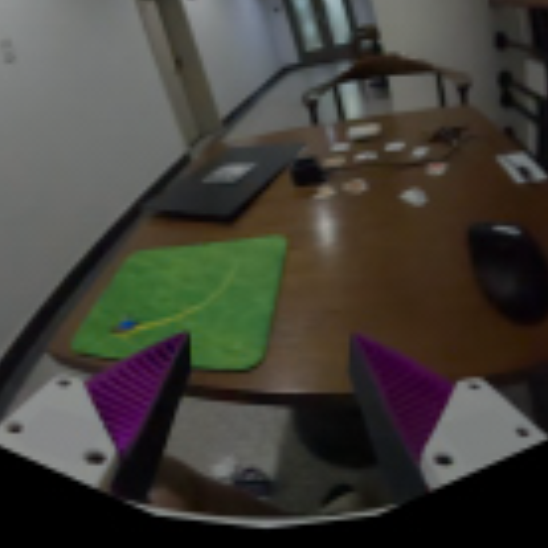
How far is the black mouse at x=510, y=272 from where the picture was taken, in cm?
24.9 centimetres
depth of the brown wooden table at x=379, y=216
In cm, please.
44.2 centimetres
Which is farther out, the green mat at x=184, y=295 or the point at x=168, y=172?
the point at x=168, y=172
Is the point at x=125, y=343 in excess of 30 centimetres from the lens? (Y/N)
Y
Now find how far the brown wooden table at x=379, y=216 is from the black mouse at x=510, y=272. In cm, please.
21.8 centimetres
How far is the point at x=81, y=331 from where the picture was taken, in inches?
15.9 inches
